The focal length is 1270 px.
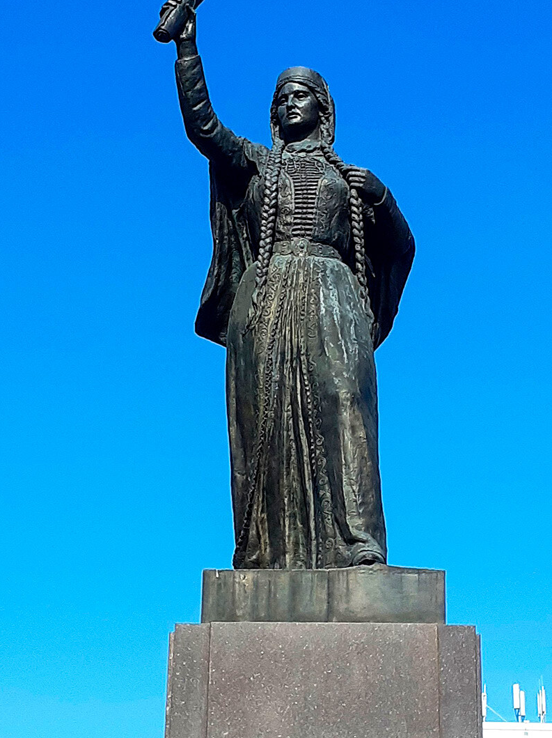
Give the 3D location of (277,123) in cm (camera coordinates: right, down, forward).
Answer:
(1, -210, 1085)

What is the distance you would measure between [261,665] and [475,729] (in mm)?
1483

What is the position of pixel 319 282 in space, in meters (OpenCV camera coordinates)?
(0.34, -0.68, 10.00)

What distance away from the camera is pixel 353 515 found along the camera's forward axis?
9.35m

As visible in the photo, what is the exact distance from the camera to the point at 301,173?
34.2ft

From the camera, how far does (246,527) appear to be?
9.73m

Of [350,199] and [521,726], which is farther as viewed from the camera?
[521,726]

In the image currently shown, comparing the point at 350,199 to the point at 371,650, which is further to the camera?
the point at 350,199

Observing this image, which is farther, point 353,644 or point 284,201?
point 284,201

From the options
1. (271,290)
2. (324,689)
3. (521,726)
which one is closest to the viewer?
(324,689)

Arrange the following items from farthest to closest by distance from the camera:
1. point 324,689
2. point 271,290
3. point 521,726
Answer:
1. point 521,726
2. point 271,290
3. point 324,689

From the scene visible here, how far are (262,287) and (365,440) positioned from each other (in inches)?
59.6

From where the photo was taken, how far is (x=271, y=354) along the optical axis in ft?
32.5

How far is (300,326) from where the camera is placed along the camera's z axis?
32.5 ft

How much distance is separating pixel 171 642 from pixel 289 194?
12.3 feet

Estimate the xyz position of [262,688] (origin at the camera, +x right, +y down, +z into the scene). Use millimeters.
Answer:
(-89, 2158, 8559)

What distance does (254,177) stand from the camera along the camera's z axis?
34.7 feet

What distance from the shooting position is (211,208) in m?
10.9

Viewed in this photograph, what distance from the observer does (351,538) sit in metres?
9.28

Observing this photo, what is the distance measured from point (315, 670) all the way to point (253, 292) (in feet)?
10.3

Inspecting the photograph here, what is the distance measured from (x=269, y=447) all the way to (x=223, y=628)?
1588 mm

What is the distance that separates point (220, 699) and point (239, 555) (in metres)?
1.41

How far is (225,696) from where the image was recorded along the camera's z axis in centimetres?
856
